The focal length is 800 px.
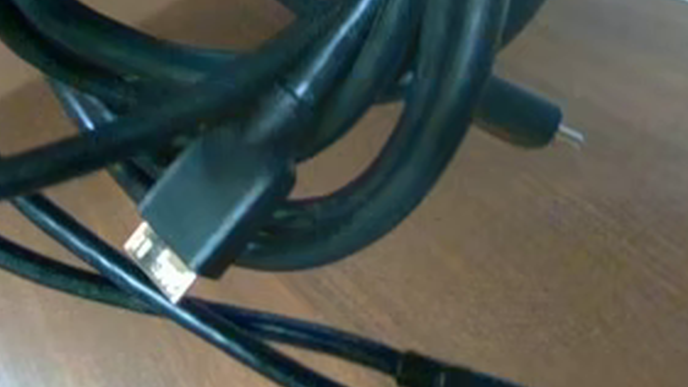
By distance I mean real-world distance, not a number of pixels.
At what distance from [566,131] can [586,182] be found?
5.7cm

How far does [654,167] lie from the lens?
1.853ft

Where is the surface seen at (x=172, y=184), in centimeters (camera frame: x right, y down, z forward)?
(-2.5, -0.1, 11.5)

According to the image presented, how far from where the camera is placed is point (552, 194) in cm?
57.3

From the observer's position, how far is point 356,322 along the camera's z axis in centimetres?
53.8

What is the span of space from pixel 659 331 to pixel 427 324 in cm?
13.8

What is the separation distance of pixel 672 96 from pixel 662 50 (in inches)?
2.38

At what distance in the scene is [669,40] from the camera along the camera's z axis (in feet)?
2.173

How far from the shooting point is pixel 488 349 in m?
0.494

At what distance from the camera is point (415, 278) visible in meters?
0.552

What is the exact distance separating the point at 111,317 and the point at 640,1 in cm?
52.7

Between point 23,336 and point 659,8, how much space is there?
0.598m

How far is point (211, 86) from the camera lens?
10.9cm

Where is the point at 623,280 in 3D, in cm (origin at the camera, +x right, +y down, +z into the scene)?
(17.3, 5.3, 50.4)

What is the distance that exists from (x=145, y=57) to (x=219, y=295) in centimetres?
49.2

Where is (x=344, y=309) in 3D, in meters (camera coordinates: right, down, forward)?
(-0.001, 0.079, 0.549)

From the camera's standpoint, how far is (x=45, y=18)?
10.8cm

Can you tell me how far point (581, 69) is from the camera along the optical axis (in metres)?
0.665
